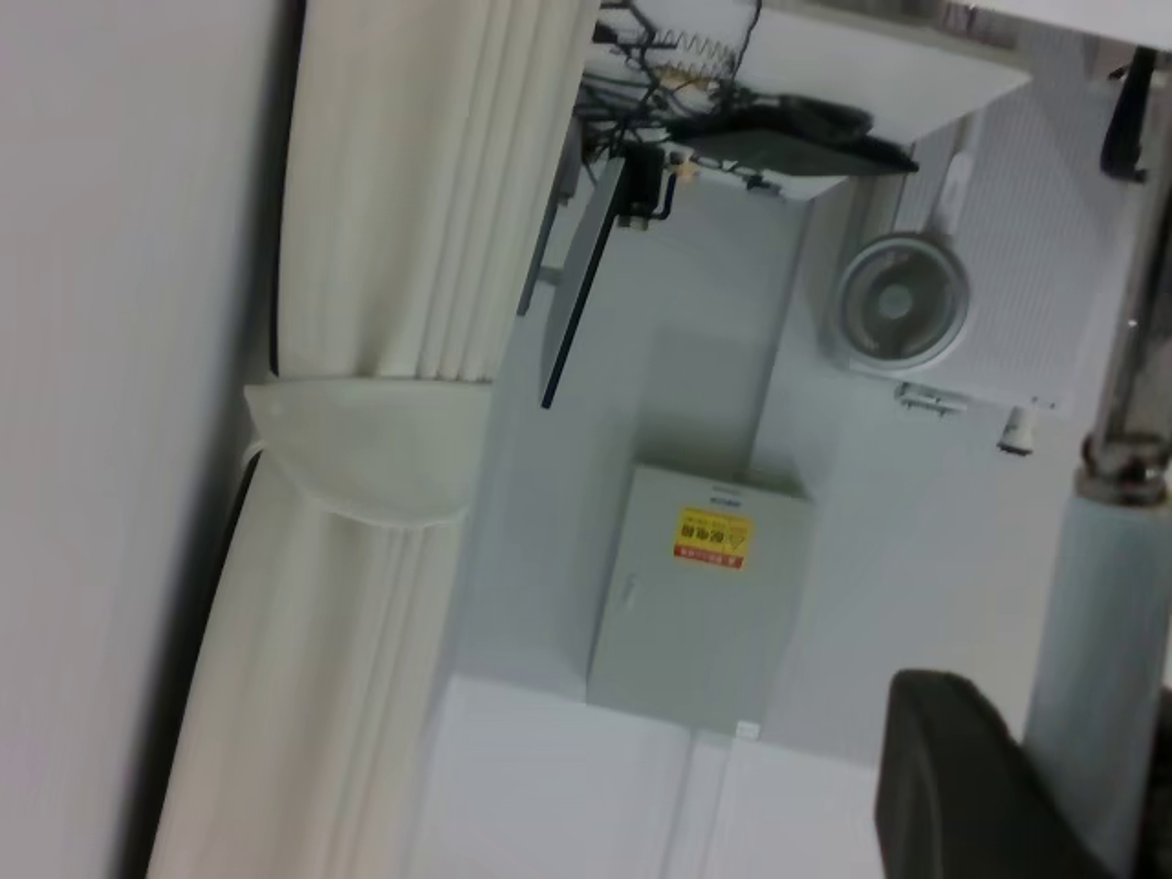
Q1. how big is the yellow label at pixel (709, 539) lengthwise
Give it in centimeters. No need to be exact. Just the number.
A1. 18

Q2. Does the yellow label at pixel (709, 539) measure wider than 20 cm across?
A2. No.

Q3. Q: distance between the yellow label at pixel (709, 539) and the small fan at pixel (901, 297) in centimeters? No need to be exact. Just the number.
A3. 77

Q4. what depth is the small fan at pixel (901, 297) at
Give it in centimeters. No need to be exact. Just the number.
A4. 250

